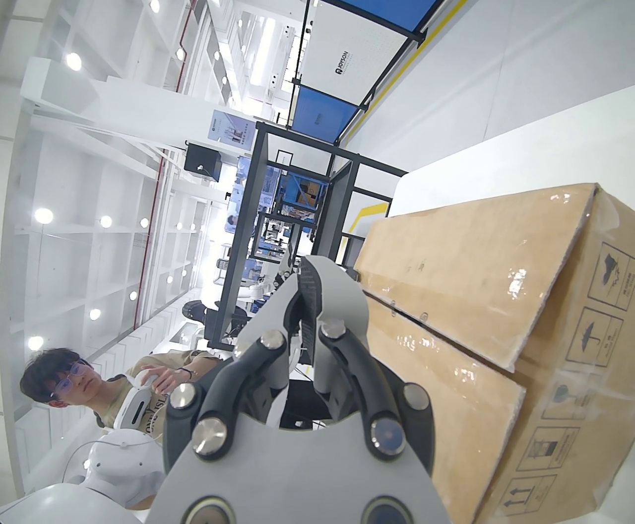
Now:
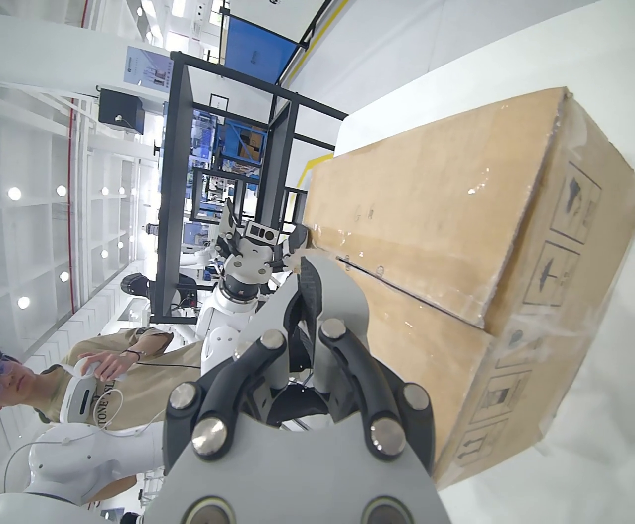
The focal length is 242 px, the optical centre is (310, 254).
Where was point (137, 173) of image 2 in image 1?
[208, 213]
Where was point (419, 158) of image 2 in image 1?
[472, 226]
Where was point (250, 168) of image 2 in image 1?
[306, 213]
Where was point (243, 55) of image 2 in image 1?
[309, 117]
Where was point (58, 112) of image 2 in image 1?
[151, 159]
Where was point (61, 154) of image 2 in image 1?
[149, 193]
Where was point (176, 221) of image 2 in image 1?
[241, 259]
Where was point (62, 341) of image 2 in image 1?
[119, 353]
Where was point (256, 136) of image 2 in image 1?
[314, 185]
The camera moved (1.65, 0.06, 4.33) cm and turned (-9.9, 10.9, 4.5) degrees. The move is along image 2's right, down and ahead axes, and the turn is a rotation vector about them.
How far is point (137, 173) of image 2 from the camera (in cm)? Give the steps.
Match in image 1: (208, 213)
Lens distortion: small
With the camera's turn undone = (208, 213) rotated by (9.9, -10.9, -4.5) degrees = (136, 172)
Shift in x = 136 − 137 = -1 px, too small to triangulate
Depth by eye ≈ 450.4 cm
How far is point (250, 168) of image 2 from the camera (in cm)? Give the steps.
Match in image 1: (306, 213)
Lens distortion: small
With the camera's turn undone = (306, 213) rotated by (9.9, -10.9, -4.5) degrees = (253, 169)
Shift in x = 253 − 250 = 3 px, too small to triangulate
Depth by eye ≈ 273.7 cm
